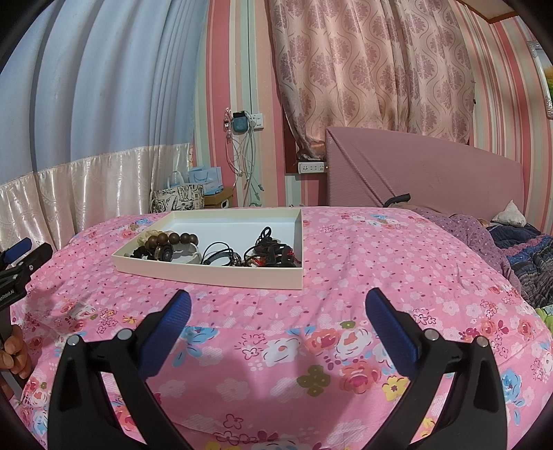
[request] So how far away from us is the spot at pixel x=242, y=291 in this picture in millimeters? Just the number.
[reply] 266
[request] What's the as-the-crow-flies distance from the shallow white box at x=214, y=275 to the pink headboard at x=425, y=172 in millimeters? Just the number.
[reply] 1254
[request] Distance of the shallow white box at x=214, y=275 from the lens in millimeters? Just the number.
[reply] 270
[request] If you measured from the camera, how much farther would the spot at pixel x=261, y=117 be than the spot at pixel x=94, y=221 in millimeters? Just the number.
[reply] 518
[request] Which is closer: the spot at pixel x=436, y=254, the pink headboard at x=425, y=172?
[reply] spot at pixel x=436, y=254
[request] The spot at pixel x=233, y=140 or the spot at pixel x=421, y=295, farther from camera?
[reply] spot at pixel x=233, y=140
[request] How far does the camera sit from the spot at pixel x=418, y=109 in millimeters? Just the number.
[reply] 922
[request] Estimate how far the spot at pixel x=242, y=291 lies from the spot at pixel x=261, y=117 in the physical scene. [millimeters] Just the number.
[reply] 1049
